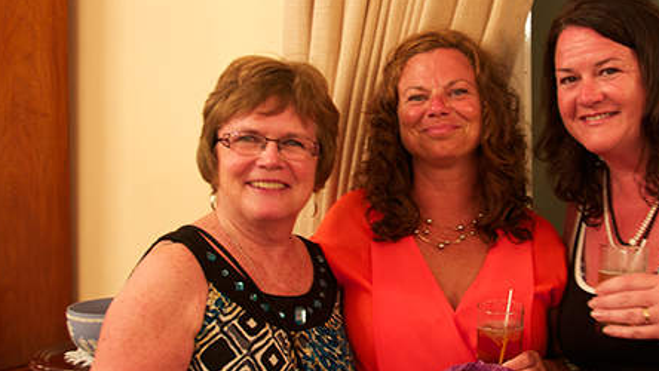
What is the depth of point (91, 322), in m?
1.741
